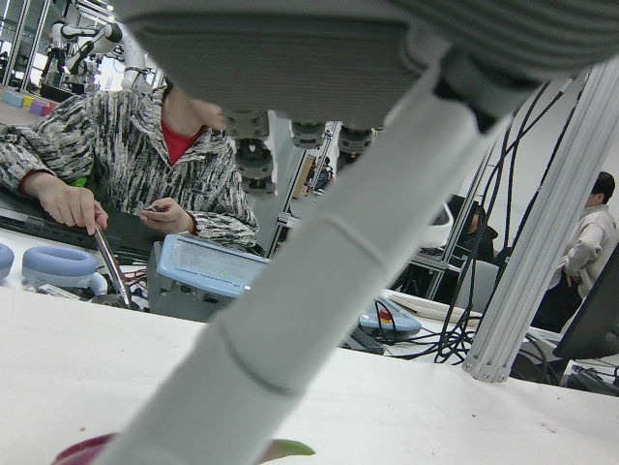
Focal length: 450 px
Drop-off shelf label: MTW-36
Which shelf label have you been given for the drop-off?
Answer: MTW-36
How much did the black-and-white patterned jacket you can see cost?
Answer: Can't tell from the photo.
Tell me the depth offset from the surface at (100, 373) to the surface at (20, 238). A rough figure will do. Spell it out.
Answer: Four hundred eighteen millimetres.
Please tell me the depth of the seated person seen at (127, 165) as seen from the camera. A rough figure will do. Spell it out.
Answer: One thousand ninety-four millimetres.
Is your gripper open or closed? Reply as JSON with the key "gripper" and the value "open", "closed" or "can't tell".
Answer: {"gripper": "can't tell"}
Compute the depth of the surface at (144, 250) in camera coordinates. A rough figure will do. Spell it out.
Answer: Eight hundred eighty-six millimetres.
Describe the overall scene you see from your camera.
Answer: I'm looking across a white tabletop in a busy workspace, with a blurry white, tube-like part very close to my camera. Behind the table are people, a metal post, dark cables and assorted equipment, with white robot arms in the background. At the bottom edge, a partly hidden reddish-pink and green object is just in view.
